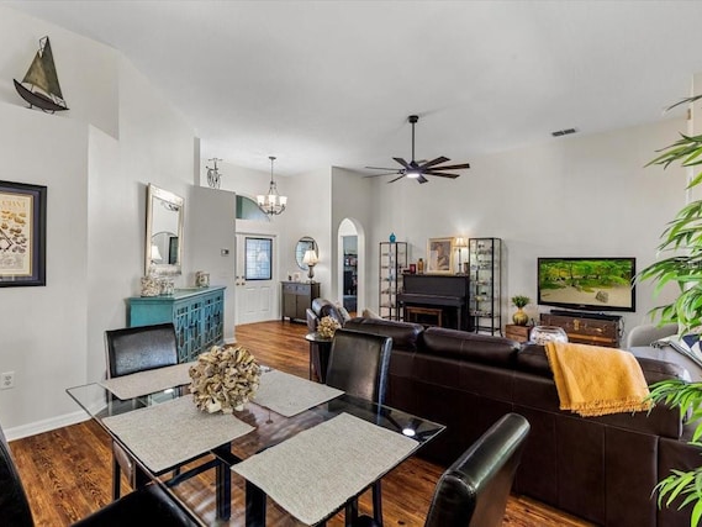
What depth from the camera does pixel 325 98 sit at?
438 centimetres

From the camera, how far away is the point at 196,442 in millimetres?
1379

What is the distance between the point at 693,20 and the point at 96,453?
18.4ft

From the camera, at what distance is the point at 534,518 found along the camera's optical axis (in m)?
2.06

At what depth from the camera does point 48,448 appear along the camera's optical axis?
8.83 ft

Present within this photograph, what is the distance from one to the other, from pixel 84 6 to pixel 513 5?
328cm

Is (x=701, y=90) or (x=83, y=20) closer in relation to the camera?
(x=83, y=20)

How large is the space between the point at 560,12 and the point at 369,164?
4611 mm

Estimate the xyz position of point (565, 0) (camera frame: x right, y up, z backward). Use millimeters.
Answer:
(1588, 1946, -2761)

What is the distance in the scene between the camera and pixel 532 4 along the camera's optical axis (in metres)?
2.81

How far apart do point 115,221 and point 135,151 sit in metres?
0.83

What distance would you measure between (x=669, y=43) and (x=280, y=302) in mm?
7229

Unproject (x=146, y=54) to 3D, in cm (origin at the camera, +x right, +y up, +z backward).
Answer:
(-194, 198, -350)

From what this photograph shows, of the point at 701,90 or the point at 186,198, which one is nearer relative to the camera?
the point at 701,90

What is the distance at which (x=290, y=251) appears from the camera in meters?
8.33

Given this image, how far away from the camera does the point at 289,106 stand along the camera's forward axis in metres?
4.62

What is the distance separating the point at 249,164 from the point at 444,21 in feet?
17.1

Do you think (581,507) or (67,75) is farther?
(67,75)

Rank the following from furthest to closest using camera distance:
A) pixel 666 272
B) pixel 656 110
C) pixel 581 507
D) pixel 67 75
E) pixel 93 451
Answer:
pixel 656 110 → pixel 67 75 → pixel 93 451 → pixel 581 507 → pixel 666 272

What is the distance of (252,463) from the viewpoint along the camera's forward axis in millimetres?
1270

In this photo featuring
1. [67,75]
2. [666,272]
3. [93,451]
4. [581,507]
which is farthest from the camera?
[67,75]

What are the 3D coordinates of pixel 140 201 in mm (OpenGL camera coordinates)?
(-2253, 659, -3943)

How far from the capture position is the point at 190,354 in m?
4.47
